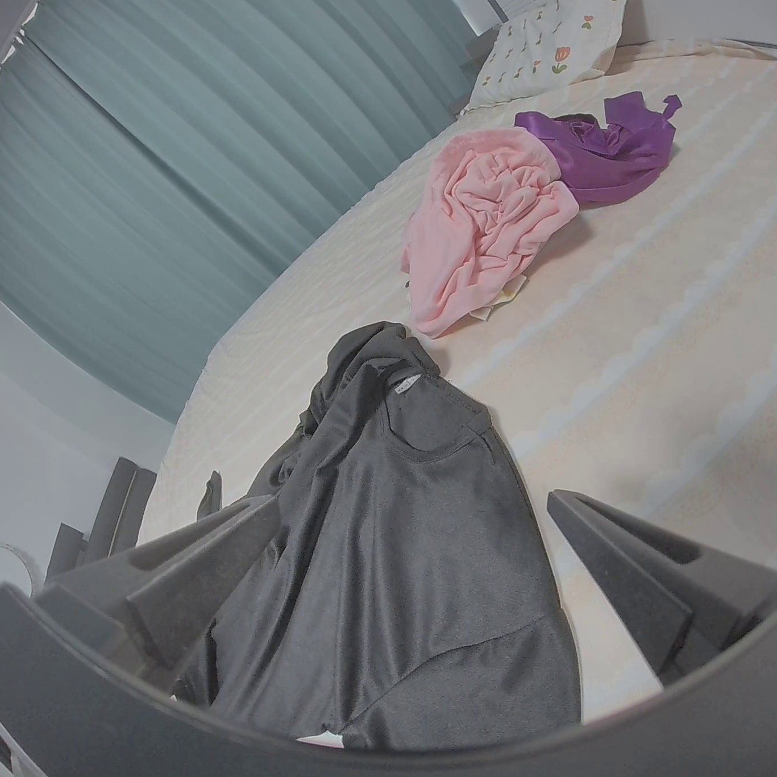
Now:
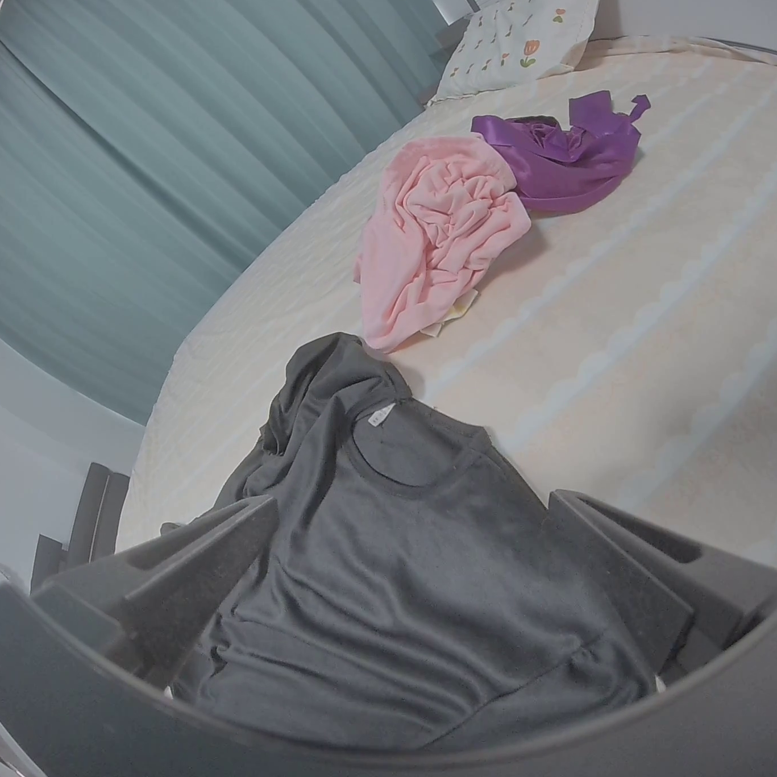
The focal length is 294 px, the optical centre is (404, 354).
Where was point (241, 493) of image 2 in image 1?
[276, 477]
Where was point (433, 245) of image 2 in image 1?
[482, 232]
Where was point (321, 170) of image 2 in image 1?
[356, 178]
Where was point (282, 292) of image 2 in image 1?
[321, 291]
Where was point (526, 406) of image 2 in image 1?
[582, 380]
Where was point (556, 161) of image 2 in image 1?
[598, 153]
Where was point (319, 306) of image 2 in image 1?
[360, 300]
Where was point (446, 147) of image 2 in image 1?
[492, 140]
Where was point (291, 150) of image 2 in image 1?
[327, 159]
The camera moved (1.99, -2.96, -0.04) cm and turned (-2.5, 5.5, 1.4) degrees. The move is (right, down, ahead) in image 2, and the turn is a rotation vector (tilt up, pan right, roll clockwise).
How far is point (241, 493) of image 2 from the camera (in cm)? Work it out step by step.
In image 1: (276, 477)
Lens distortion: too large to triangulate
Estimated depth ≈ 31.1 cm
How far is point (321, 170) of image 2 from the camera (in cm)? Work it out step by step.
In image 1: (356, 178)
Lens distortion: too large to triangulate
Estimated depth ≈ 127.3 cm
